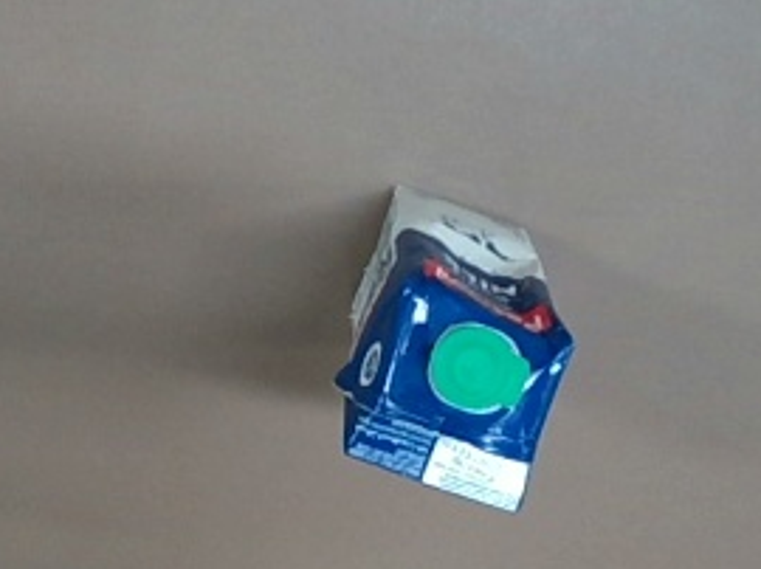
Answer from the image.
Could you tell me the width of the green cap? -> 36 mm.
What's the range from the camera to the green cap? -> 397 mm.
